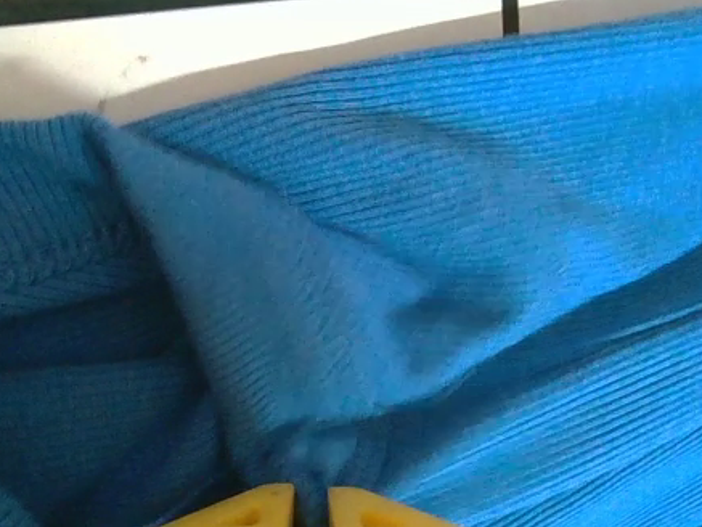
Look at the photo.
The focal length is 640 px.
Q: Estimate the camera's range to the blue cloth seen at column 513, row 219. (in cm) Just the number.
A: 11.8
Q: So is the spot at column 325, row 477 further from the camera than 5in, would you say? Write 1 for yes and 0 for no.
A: 0
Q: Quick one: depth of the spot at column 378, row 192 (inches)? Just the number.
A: 4.1
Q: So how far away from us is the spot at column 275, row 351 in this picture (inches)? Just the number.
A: 3.8
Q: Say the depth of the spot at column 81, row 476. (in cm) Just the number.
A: 9.1
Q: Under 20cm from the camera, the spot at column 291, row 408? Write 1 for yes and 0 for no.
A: 1
